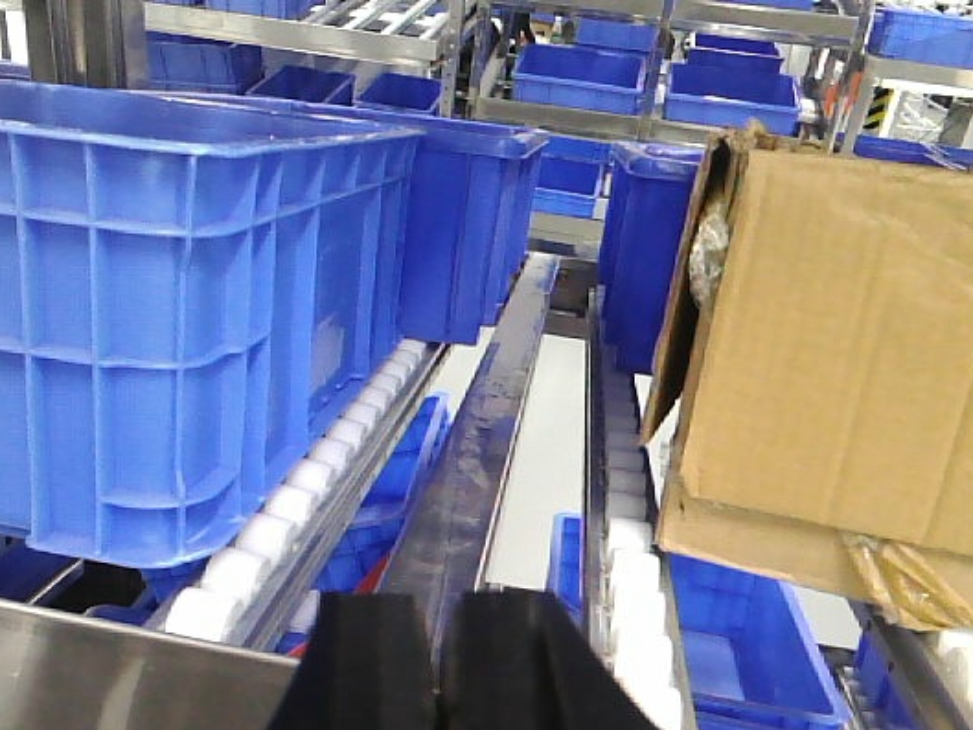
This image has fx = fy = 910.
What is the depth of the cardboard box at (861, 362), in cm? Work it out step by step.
Physical size: about 19.5 cm
Opposite edges: (822, 591), (895, 164)
Apparent size = sqrt((895 - 822)^2 + (591 - 164)^2) = 433 px
Depth = focal length * physical size / apparent size = 910 * 19.5 / 433 = 41.0 cm
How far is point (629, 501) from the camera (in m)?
0.526
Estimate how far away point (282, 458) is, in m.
0.469
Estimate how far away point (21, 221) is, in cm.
32.4
